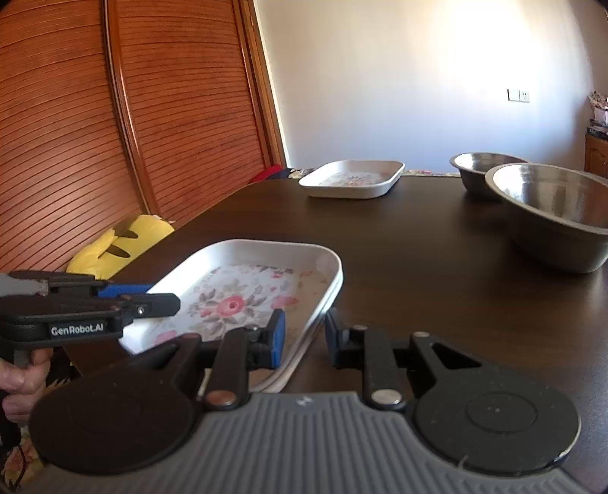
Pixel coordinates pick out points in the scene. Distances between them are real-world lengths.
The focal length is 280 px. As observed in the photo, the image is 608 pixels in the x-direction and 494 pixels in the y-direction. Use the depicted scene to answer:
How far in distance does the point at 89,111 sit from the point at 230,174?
67.1 centimetres

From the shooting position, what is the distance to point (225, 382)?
6.2 cm

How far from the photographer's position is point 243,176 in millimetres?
1231

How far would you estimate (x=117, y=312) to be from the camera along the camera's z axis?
0.136 meters

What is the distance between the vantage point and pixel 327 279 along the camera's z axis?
18.1 cm

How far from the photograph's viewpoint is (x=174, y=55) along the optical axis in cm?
77.6

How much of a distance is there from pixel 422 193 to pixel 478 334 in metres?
0.249

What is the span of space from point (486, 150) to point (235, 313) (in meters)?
2.091

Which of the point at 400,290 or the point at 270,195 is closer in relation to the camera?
the point at 400,290

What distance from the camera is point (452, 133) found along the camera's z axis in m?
1.682

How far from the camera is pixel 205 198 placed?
1.045 m

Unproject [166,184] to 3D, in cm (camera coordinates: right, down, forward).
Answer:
(-48.8, -22.4, 87.2)

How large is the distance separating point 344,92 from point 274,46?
29.50 inches

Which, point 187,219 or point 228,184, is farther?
point 228,184

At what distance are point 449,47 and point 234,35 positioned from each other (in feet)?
4.643

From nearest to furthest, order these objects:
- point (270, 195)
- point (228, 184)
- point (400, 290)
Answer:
point (400, 290) → point (270, 195) → point (228, 184)

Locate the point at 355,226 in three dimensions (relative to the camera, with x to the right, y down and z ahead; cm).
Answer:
(5.4, -2.5, 30.7)

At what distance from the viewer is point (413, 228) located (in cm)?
27.9

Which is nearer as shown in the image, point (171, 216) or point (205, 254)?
point (205, 254)

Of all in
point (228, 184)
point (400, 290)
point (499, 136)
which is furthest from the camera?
point (499, 136)

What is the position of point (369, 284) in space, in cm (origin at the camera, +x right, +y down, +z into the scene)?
(4.9, 2.8, 21.4)

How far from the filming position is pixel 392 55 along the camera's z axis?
1.580 m
